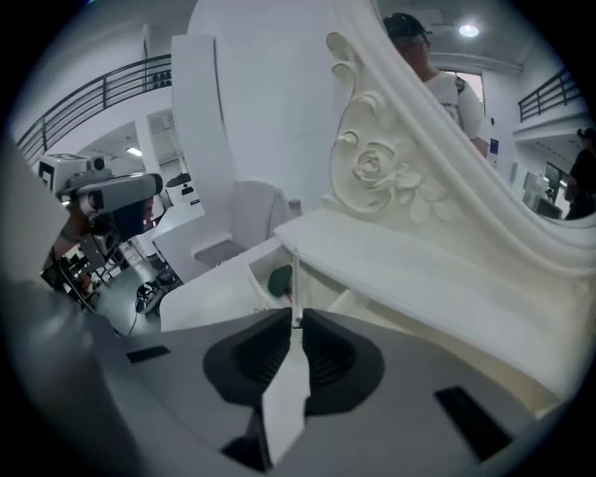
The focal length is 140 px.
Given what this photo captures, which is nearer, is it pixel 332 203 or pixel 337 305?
pixel 337 305

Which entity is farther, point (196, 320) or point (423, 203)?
point (196, 320)

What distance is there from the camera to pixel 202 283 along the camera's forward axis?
279 millimetres

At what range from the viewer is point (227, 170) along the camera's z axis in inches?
28.08

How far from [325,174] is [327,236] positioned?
0.535 feet

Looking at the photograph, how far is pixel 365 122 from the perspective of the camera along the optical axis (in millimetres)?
154

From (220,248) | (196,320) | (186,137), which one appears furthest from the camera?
(220,248)

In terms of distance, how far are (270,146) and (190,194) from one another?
170.6 centimetres

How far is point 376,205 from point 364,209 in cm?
2.4

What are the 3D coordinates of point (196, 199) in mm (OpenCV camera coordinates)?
(-920, -352, 1066)

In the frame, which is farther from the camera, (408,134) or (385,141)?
(385,141)

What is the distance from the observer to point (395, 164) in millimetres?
152

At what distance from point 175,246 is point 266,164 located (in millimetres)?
703

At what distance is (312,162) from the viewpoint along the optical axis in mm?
309

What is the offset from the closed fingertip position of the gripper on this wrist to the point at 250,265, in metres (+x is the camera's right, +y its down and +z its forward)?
(-0.068, -0.012, 0.103)

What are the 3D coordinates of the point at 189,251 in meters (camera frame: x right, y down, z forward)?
(-0.660, 0.072, 0.719)

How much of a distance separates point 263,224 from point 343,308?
1.472 feet

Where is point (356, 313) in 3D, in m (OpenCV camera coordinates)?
(0.086, 0.112, 0.188)

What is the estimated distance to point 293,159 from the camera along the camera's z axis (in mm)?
352

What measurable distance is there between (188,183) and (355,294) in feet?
6.836

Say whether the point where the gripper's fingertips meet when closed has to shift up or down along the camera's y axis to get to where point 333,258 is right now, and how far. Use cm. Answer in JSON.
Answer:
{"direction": "up", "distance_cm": 2.9}

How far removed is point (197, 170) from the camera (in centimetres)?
61.3

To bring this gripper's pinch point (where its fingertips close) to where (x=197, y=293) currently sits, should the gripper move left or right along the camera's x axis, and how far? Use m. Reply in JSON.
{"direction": "left", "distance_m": 0.213}

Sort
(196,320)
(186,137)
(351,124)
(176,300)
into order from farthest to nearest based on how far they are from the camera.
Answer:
1. (186,137)
2. (176,300)
3. (196,320)
4. (351,124)

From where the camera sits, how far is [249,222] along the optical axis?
63.5 cm

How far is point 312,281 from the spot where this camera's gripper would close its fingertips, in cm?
12.9

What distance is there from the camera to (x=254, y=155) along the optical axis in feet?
1.627
